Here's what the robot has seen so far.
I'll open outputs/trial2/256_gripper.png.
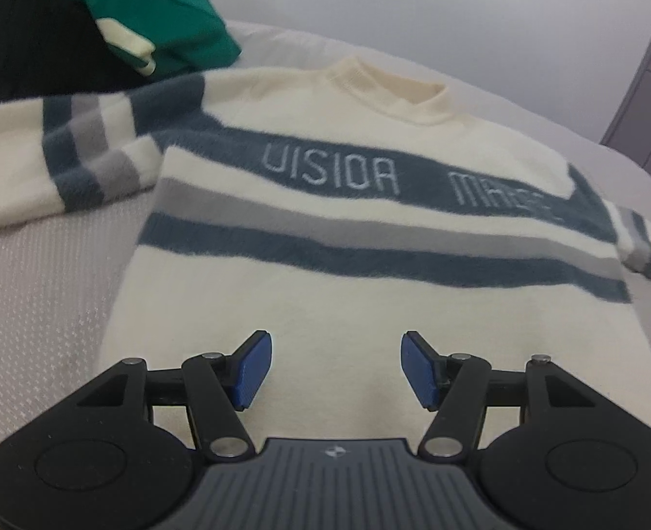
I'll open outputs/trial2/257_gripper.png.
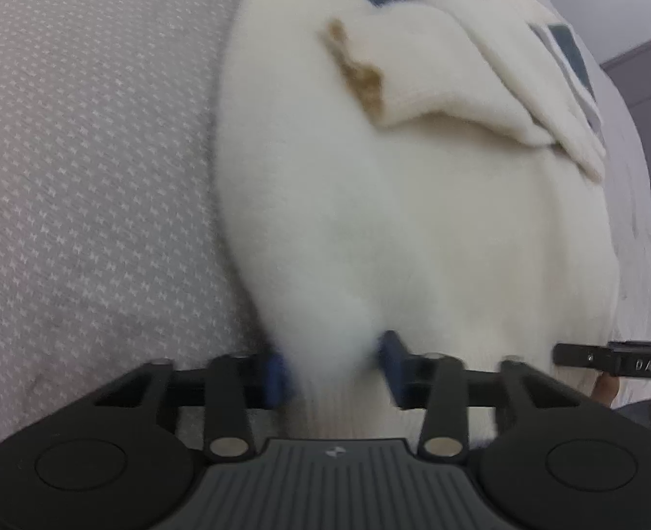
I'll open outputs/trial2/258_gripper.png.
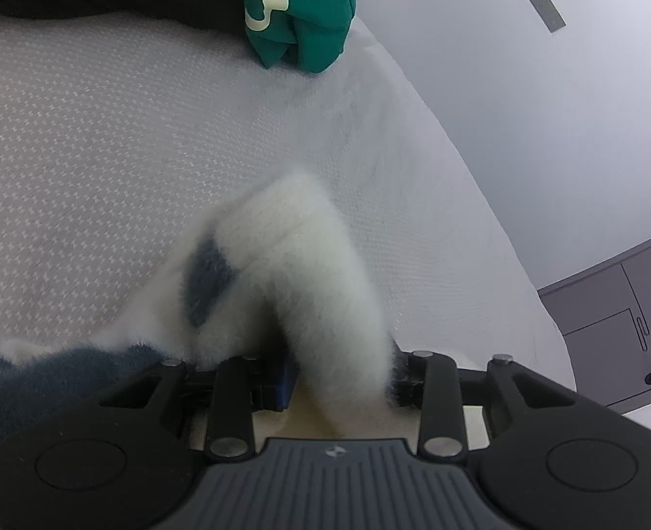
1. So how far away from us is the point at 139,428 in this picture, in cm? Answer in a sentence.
The point at 139,428 sits 6.4 cm from the camera.
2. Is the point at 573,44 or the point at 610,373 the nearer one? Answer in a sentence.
In this photo, of the point at 573,44 and the point at 610,373, the one closer to the camera is the point at 573,44.
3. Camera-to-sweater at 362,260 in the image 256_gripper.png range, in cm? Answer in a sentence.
The distance from the camera to the sweater at 362,260 in the image 256_gripper.png is 26.6 cm.
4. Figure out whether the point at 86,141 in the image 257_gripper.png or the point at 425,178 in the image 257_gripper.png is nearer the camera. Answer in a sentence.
From the camera's viewpoint, the closer of the point at 425,178 in the image 257_gripper.png and the point at 86,141 in the image 257_gripper.png is the point at 86,141 in the image 257_gripper.png.
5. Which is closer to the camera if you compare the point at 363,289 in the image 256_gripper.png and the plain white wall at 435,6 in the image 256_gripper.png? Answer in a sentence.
Comparing the point at 363,289 in the image 256_gripper.png with the plain white wall at 435,6 in the image 256_gripper.png, the nearer to the camera is the point at 363,289 in the image 256_gripper.png.
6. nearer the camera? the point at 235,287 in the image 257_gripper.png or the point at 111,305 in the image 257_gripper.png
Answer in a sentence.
The point at 235,287 in the image 257_gripper.png and the point at 111,305 in the image 257_gripper.png differ in depth, and the closer of them is the point at 111,305 in the image 257_gripper.png.
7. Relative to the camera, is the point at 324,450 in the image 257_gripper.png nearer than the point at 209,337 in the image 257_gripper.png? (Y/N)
Y
